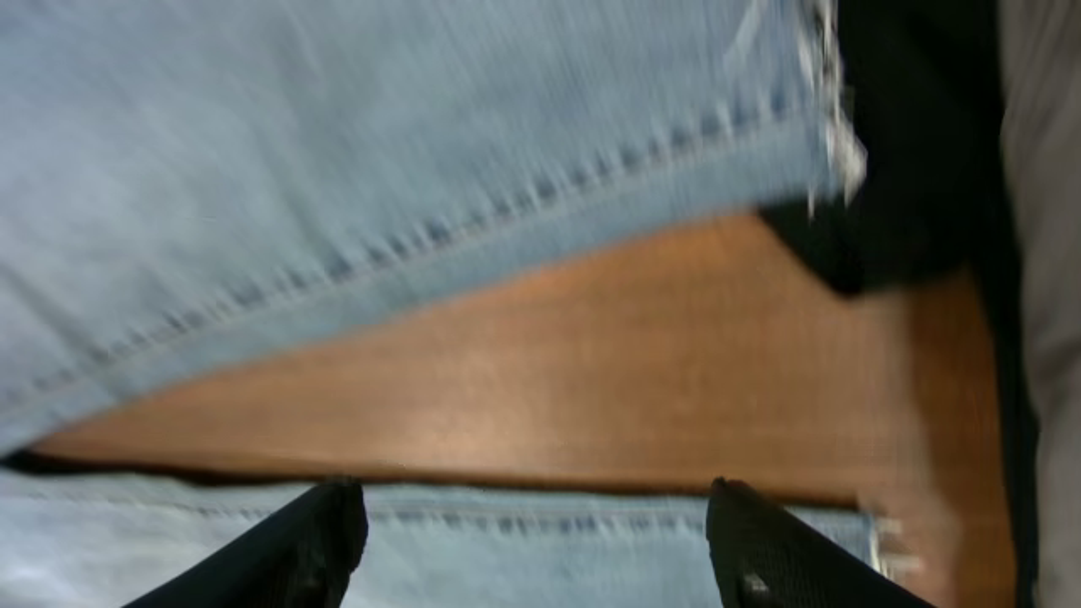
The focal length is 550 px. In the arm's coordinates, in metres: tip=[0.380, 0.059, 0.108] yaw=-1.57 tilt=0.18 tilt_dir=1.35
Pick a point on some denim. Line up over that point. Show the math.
Denim: at (470, 548)
Spot straight below the gripper: (595, 273)
Gap right in the picture ≈ -0.056 m
Gap up in the picture ≈ -0.148 m
Picture right, in the arm's axes = (cos(yaw), sin(yaw)) = (cos(-1.57), sin(-1.57)) = (0.001, -1.000)
Picture up, in the arm's axes = (-sin(yaw), cos(yaw)) = (1.000, 0.001)
Move = gap right × picture right + gap up × picture up = -0.056 × (0.001, -1.000) + (-0.148) × (1.000, 0.001) = (-0.148, 0.056) m
Target = tip + move = (0.380, 0.059) + (-0.148, 0.056) = (0.232, 0.115) m
Distance to move = √((-0.148)² + 0.056²) = 0.158 m
Lined up already (within 0.02 m)? 0.158 ≥ 0.02, so no
